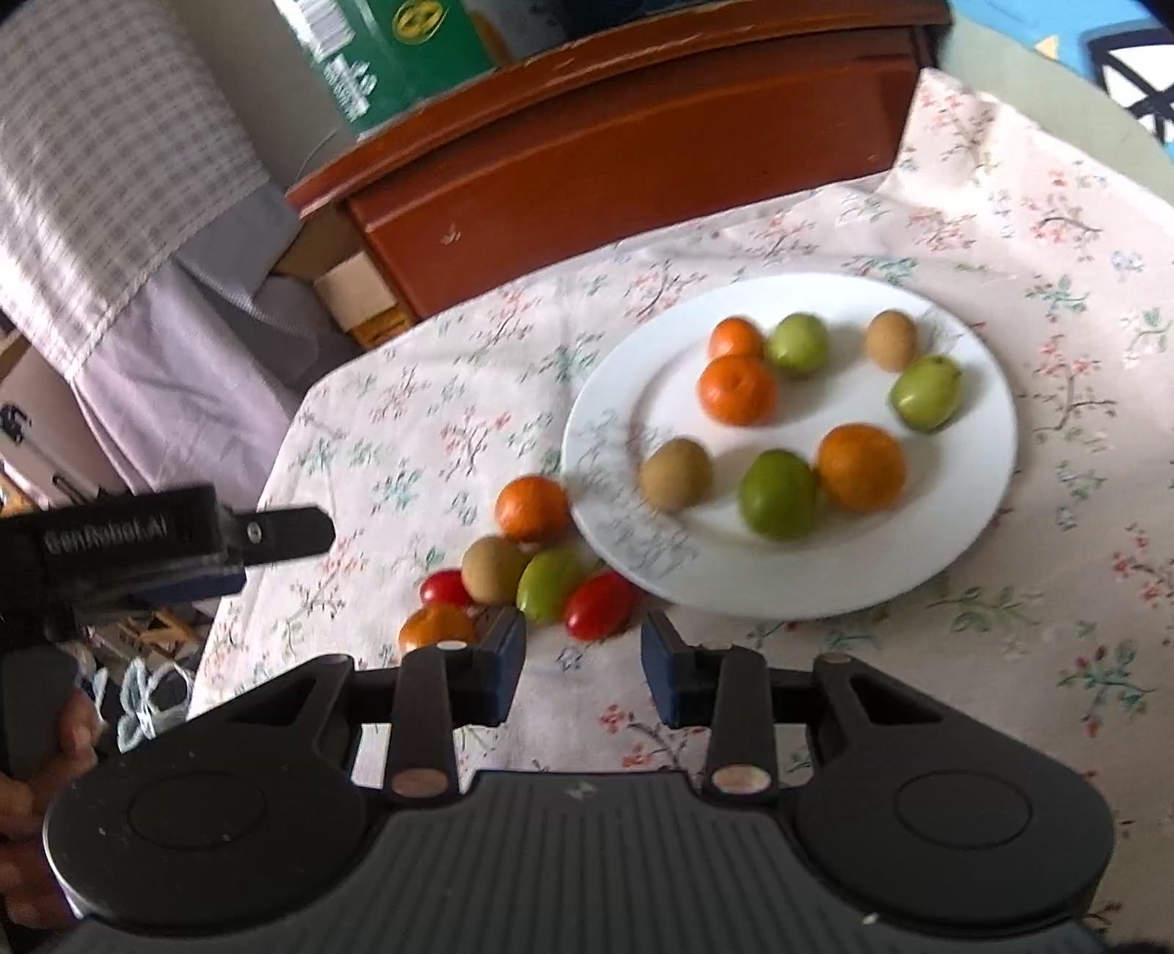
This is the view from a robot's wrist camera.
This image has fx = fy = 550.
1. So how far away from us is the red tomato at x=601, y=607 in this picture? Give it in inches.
7.9 in
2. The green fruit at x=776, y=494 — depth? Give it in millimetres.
183 mm
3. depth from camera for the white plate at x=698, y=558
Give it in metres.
0.199 m
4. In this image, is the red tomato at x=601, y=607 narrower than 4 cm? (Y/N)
Y
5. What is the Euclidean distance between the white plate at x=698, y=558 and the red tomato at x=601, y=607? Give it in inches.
1.6 in
